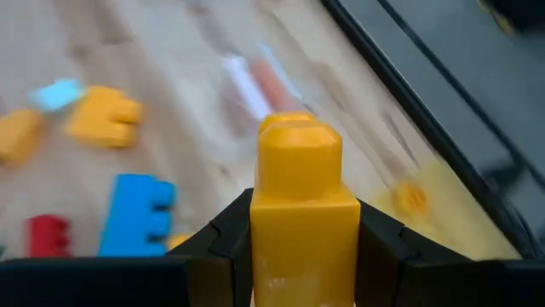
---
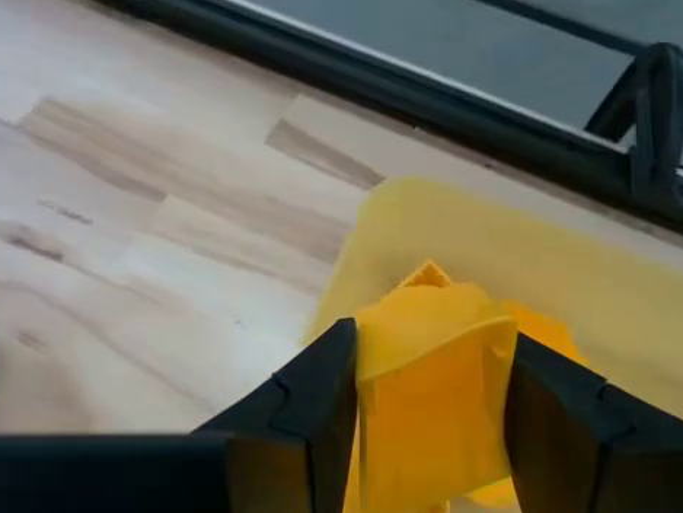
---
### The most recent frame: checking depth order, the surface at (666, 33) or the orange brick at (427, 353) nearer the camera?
orange brick at (427, 353)

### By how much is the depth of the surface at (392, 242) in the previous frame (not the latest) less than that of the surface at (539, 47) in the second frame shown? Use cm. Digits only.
145.1

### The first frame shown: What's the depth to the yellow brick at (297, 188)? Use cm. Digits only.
8.0

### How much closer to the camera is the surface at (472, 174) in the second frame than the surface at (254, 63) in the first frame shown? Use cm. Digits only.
10.7

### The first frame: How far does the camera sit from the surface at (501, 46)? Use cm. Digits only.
202.3

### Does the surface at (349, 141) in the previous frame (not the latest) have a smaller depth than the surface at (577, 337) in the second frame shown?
no

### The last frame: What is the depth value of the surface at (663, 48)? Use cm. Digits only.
23.6

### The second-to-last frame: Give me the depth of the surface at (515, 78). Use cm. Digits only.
191.1

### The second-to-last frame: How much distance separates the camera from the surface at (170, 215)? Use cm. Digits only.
31.0

